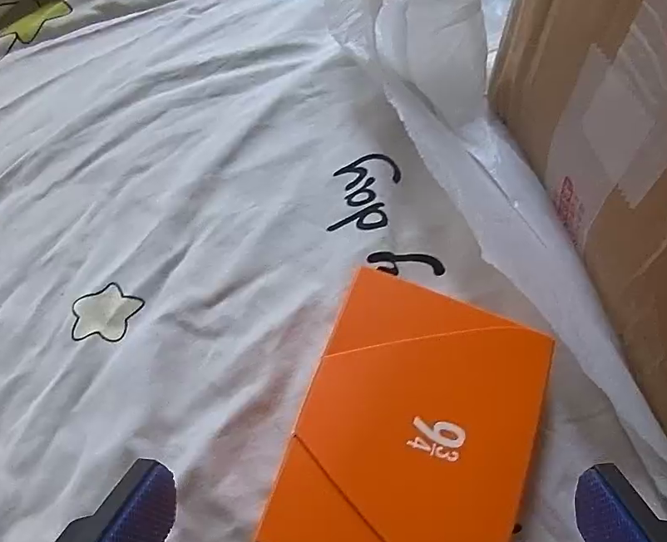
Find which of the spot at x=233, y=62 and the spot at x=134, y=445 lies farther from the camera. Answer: the spot at x=233, y=62
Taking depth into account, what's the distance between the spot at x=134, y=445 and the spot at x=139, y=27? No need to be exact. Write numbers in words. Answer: thirty centimetres
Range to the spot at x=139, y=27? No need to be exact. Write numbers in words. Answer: thirty-three centimetres
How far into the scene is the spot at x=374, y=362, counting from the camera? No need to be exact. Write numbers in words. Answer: sixteen centimetres
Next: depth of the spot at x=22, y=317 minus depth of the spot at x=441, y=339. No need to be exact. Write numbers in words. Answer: four centimetres
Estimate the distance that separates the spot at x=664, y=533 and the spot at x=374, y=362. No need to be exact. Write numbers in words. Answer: eleven centimetres
